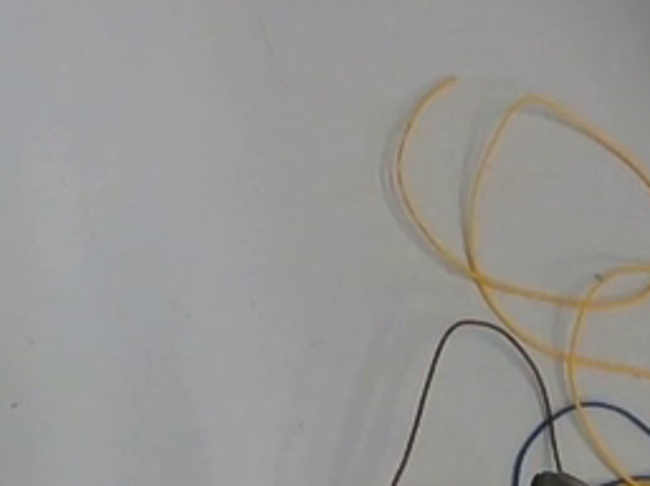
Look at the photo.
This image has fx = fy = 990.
How far is the point at column 74, row 337 from where the picture was taken?
375 millimetres.
What's the depth to the point at column 211, row 449?
372 millimetres.
Does the point at column 345, row 165 sit beyond the 700 millimetres mark from the camera?
Nope.
Does the camera see the point at column 539, row 186 from a shorter distance than the point at column 59, row 429?
Nope.
